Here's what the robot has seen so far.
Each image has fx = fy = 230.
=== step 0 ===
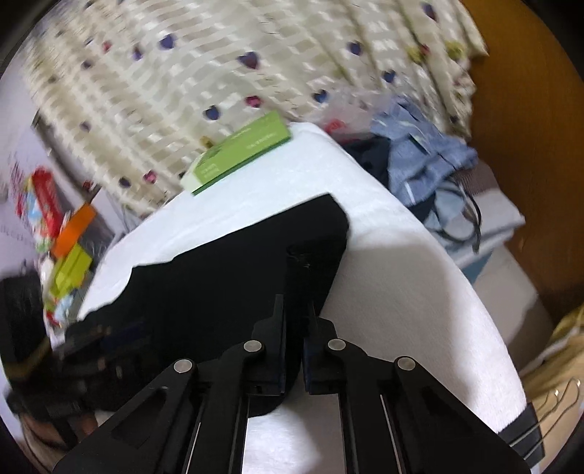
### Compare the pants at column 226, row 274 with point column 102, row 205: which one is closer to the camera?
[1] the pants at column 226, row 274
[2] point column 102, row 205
1

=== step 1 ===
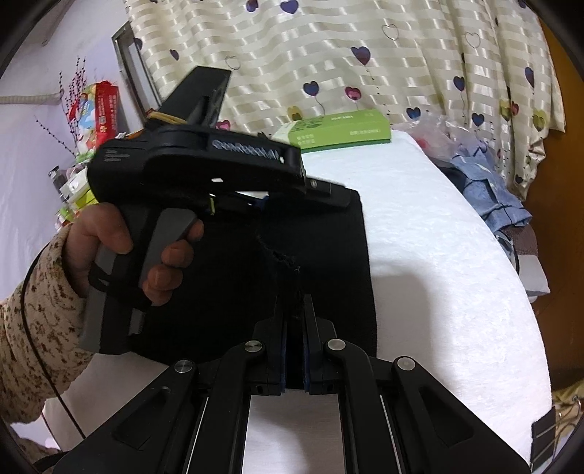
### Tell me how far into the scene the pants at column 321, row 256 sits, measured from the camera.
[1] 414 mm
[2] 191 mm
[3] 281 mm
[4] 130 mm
2

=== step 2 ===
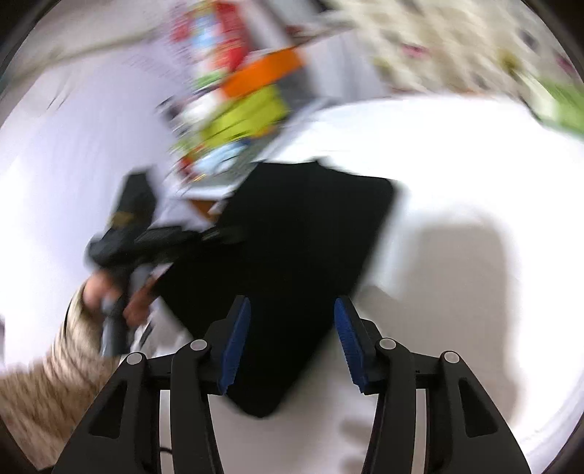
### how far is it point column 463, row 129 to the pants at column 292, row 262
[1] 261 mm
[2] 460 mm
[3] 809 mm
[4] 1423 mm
1

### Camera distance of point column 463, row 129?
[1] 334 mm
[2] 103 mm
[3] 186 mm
3

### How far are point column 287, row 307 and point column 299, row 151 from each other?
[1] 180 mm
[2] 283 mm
2

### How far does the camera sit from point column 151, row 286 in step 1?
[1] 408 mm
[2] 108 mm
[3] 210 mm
2

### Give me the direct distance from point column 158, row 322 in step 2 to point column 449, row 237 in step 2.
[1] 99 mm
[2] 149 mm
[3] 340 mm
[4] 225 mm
3

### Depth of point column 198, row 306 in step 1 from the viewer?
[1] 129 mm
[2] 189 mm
2

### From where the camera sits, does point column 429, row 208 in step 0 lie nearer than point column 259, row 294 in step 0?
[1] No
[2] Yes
1

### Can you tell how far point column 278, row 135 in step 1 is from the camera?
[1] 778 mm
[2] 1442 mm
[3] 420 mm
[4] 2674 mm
3

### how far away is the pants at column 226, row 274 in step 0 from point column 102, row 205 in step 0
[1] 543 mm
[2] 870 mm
2

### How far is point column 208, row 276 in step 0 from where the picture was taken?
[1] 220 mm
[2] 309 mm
1

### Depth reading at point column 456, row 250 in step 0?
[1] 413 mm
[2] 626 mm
1

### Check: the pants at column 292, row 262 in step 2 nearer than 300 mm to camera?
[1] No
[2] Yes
2

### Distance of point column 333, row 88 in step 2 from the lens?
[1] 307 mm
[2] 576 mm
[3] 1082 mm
2

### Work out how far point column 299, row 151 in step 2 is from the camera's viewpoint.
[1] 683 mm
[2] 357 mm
2

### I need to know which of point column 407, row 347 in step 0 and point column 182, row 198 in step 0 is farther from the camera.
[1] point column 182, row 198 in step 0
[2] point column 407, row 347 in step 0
1

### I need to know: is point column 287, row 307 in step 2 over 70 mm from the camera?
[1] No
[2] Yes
2

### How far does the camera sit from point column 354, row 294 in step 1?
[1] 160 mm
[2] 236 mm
1

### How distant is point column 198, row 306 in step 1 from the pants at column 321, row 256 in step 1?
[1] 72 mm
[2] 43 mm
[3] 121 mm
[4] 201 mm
3

